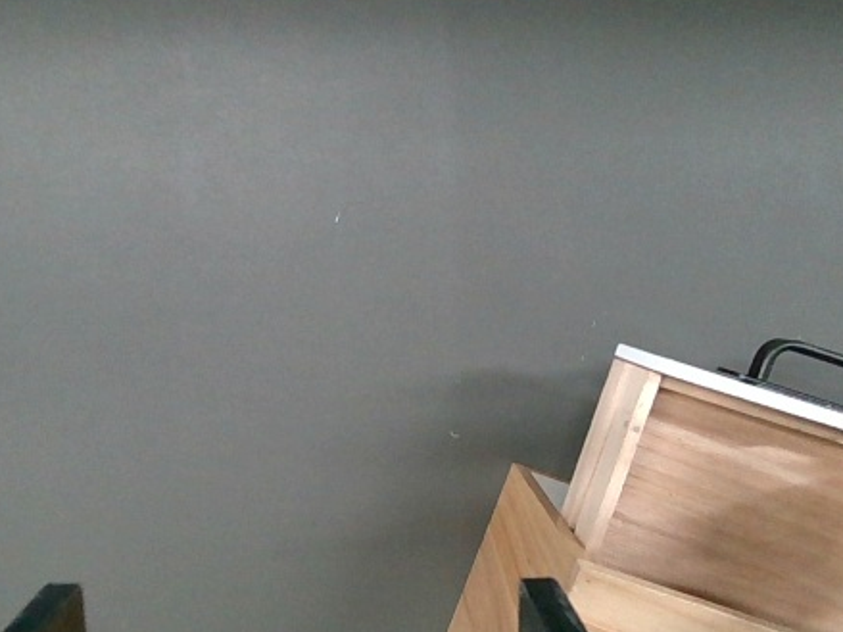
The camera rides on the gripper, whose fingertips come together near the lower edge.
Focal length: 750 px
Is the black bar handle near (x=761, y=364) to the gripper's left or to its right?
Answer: right
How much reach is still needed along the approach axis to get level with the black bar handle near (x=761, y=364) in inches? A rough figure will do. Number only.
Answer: 12
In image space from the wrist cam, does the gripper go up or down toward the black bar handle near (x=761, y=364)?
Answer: up
